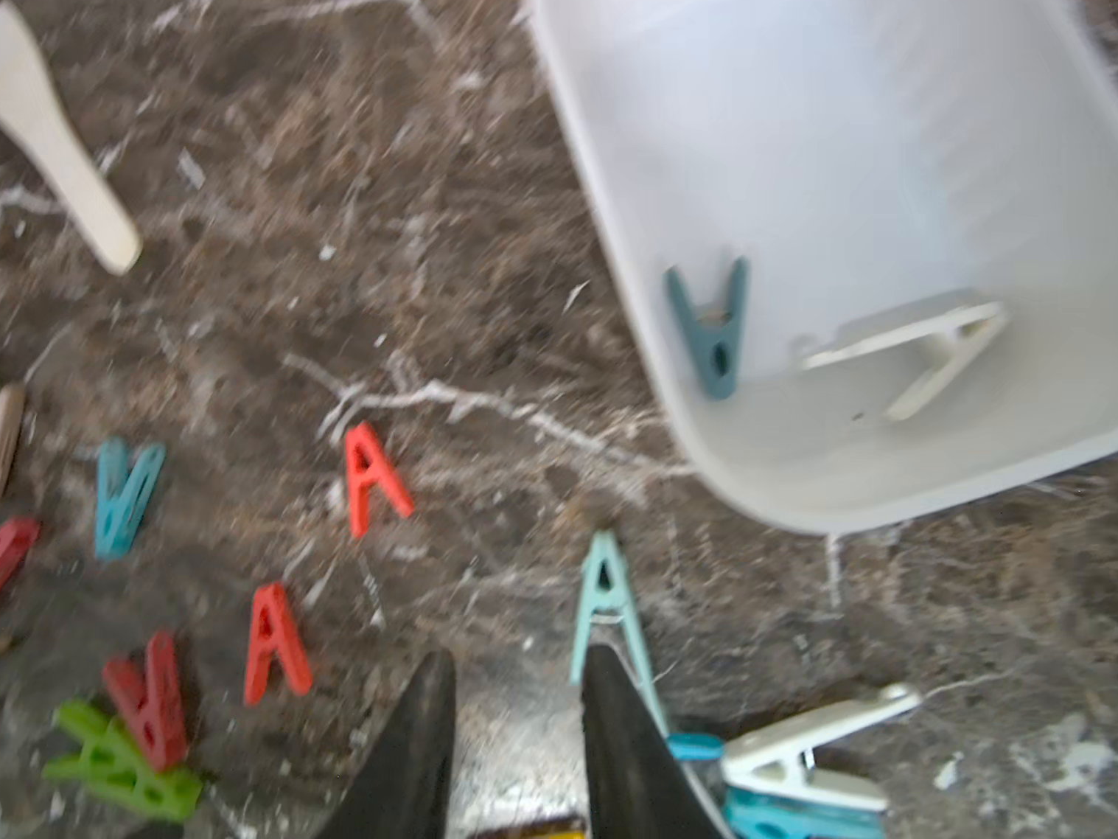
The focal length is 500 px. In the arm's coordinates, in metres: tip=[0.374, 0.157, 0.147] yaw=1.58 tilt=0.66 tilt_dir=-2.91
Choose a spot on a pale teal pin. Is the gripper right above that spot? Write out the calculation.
Pale teal pin: pixel (609, 605)
Spot straight below the gripper: (567, 567)
Gap right in the picture ~ 0.019 m
Gap up in the picture ~ -0.013 m
Picture right, in the arm's axes = (cos(yaw), sin(yaw)) = (cos(1.58), sin(1.58)) = (-0.009, 1.000)
Picture up, in the arm's axes = (-sin(yaw), cos(yaw)) = (-1.000, -0.009)
Move = gap right * picture right + gap up * picture up = 0.019 * (-0.009, 1.000) + (-0.013) * (-1.000, -0.009) = (0.013, 0.019) m
Target = tip + move = (0.374, 0.157) + (0.013, 0.019) = (0.387, 0.176) m
Length of the move = sqrt(0.013**2 + 0.019**2) = 0.023 m
Lined up (within 0.02 m)? 0.023 >= 0.02, so no
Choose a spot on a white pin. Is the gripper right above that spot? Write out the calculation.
White pin: pixel (956, 321)
Spot straight below the gripper: (567, 567)
Gap right in the picture ~ 0.160 m
Gap up in the picture ~ 0.098 m
Picture right, in the arm's axes = (cos(yaw), sin(yaw)) = (cos(1.58), sin(1.58)) = (-0.009, 1.000)
Picture up, in the arm's axes = (-sin(yaw), cos(yaw)) = (-1.000, -0.009)
Move = gap right * picture right + gap up * picture up = 0.160 * (-0.009, 1.000) + 0.098 * (-1.000, -0.009) = (-0.099, 0.159) m
Target = tip + move = (0.374, 0.157) + (-0.099, 0.159) = (0.275, 0.316) m
Length of the move = sqrt((-0.099)**2 + 0.159**2) = 0.187 m
Lined up (within 0.02 m)? 0.187 >= 0.02, so no
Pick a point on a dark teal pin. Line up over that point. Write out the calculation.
Dark teal pin: pixel (708, 329)
Spot straight below the gripper: (567, 567)
Gap right in the picture ~ 0.064 m
Gap up in the picture ~ 0.098 m
Picture right, in the arm's axes = (cos(yaw), sin(yaw)) = (cos(1.58), sin(1.58)) = (-0.009, 1.000)
Picture up, in the arm's axes = (-sin(yaw), cos(yaw)) = (-1.000, -0.009)
Move = gap right * picture right + gap up * picture up = 0.064 * (-0.009, 1.000) + 0.098 * (-1.000, -0.009) = (-0.099, 0.063) m
Target = tip + move = (0.374, 0.157) + (-0.099, 0.063) = (0.275, 0.220) m
Length of the move = sqrt((-0.099)**2 + 0.063**2) = 0.117 m
Already lined up (within 0.02 m)? 0.117 >= 0.02, so no
